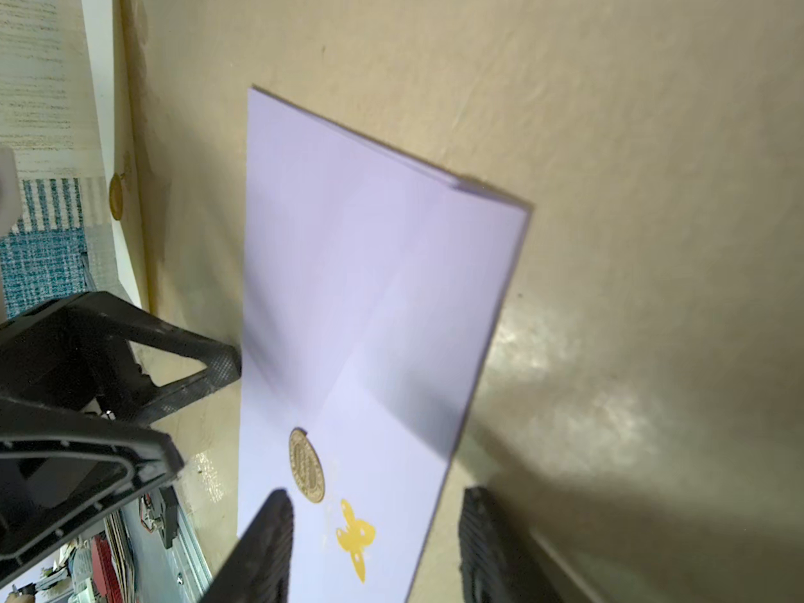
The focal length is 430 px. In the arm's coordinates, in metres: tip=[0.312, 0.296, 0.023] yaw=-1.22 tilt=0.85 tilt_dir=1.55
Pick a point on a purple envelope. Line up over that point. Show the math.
Purple envelope: pixel (382, 247)
Where the gripper would land: (432, 486)
Offset right in the image ~ -0.016 m
Offset up in the image ~ 0.054 m
Image right, in the arm's axes = (cos(yaw), sin(yaw)) = (cos(-1.22), sin(-1.22)) = (0.344, -0.939)
Image up, in the arm's axes = (-sin(yaw), cos(yaw)) = (0.939, 0.344)
Move = offset right * image right + offset up * image up = -0.016 * (0.344, -0.939) + 0.054 * (0.939, 0.344) = (0.045, 0.034) m
Goal = tip + move = (0.312, 0.296) + (0.045, 0.034) = (0.357, 0.330) m
Length of the move = sqrt(0.045**2 + 0.034**2) = 0.056 m
Lined up to begin with (within 0.02 m)? 0.056 >= 0.02, so no
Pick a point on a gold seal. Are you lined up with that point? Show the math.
Gold seal: pixel (305, 464)
Where the gripper would land: (432, 486)
Offset right in the image ~ -0.064 m
Offset up in the image ~ -0.027 m (as if seen from straight overhead; perspective puts the point's pixel above the landing spot)
Image right, in the arm's axes = (cos(yaw), sin(yaw)) = (cos(-1.22), sin(-1.22)) = (0.344, -0.939)
Image up, in the arm's axes = (-sin(yaw), cos(yaw)) = (0.939, 0.344)
Move = offset right * image right + offset up * image up = -0.064 * (0.344, -0.939) + (-0.027) * (0.939, 0.344) = (-0.047, 0.051) m
Goal = tip + move = (0.312, 0.296) + (-0.047, 0.051) = (0.265, 0.347) m
Length of the move = sqrt((-0.047)**2 + 0.051**2) = 0.069 m
Lined up (within 0.02 m)? 0.069 >= 0.02, so no
